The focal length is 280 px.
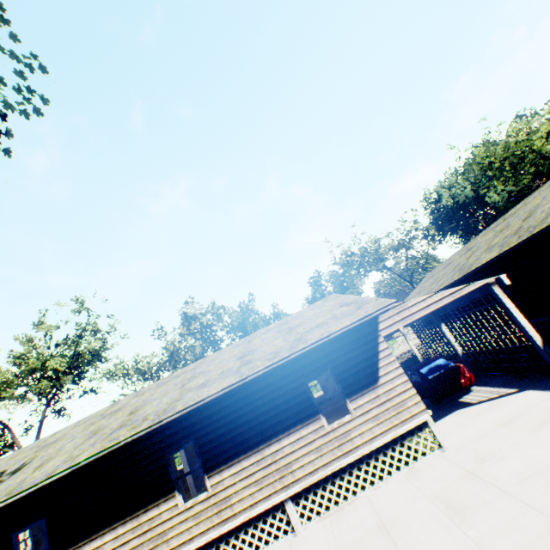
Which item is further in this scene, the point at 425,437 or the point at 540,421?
the point at 425,437

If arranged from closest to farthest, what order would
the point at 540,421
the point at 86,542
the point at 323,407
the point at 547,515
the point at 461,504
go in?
the point at 547,515, the point at 461,504, the point at 540,421, the point at 86,542, the point at 323,407

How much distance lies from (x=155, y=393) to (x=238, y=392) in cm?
478

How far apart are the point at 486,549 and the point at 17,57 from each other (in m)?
16.1

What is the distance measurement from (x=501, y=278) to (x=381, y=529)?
8.87 m

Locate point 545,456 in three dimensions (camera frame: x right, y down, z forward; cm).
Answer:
(596, 401, 606)

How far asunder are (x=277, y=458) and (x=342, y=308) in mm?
5580

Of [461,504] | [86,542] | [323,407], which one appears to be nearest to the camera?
[461,504]

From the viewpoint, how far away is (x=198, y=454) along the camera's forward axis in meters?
8.75

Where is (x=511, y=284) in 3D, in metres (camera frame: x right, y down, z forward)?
(11.97, 0.46, 13.90)

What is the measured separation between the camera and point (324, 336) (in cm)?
843

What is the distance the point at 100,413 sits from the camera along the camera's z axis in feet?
43.3

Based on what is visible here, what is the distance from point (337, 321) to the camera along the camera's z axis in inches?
369

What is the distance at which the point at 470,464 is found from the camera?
7102mm

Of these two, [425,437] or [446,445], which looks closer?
[446,445]

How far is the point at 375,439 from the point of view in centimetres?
854

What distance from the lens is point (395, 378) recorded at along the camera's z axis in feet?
29.8

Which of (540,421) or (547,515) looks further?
(540,421)

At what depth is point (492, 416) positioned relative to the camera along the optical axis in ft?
29.2

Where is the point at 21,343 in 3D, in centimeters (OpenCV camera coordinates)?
(-2095, 566, 2277)

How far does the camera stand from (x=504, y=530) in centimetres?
484

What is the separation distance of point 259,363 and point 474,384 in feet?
34.3

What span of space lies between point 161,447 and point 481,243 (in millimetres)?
19989
